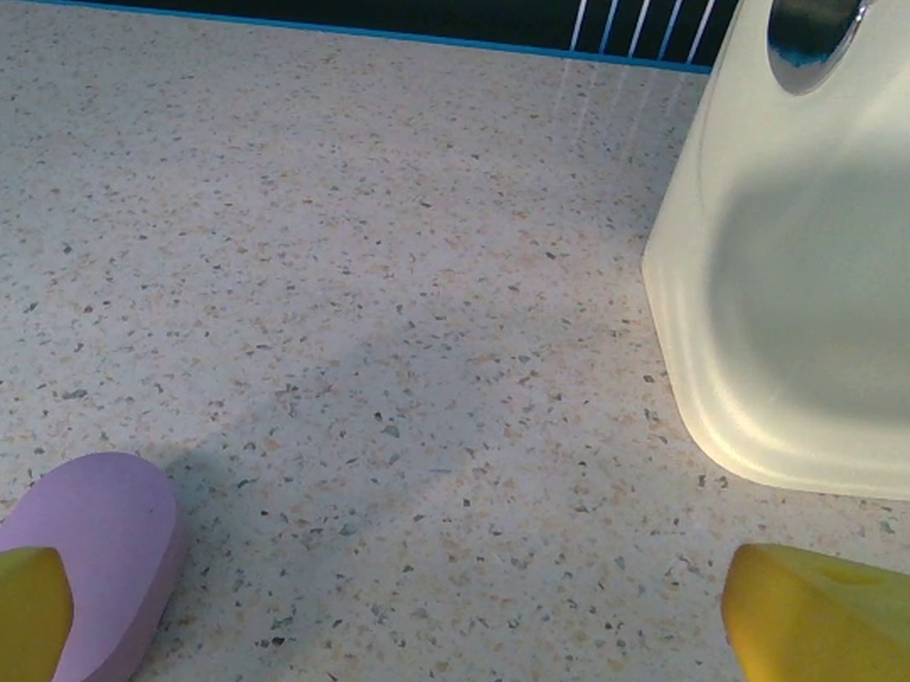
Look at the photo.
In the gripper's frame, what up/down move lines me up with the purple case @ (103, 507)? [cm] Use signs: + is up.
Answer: -3.4
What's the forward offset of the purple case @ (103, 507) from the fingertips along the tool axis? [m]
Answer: 0.054
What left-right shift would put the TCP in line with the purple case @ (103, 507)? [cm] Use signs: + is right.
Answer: -6.9
